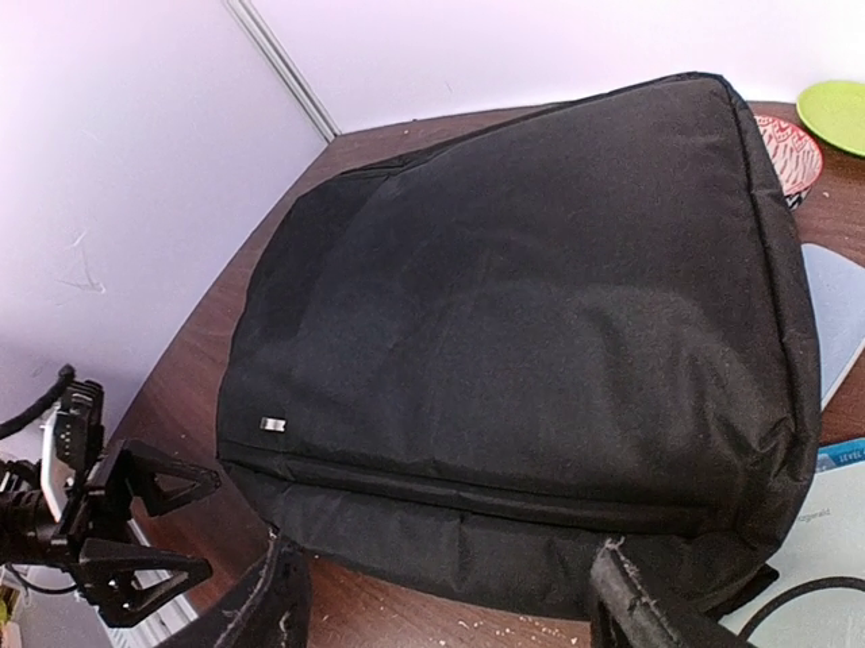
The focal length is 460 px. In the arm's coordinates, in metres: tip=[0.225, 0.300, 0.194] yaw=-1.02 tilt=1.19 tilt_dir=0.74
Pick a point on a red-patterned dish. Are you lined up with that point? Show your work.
Red-patterned dish: pixel (794, 151)
Where the gripper would land if lowered vertically: (547, 601)
Gap right in the picture ≈ 0.261 m
Gap up in the picture ≈ 0.272 m
Picture right, in the arm's axes = (cos(yaw), sin(yaw)) = (cos(-1.02), sin(-1.02)) = (0.523, -0.852)
Picture up, in the arm's axes = (-sin(yaw), cos(yaw)) = (0.852, 0.523)
Move = gap right × picture right + gap up × picture up = 0.261 × (0.523, -0.852) + 0.272 × (0.852, 0.523) = (0.368, -0.080) m
Target = tip + move = (0.225, 0.300) + (0.368, -0.080) = (0.593, 0.220) m
Distance to move = √(0.368² + (-0.080)²) = 0.377 m
Lined up (within 0.02 m)? 0.377 ≥ 0.02, so no
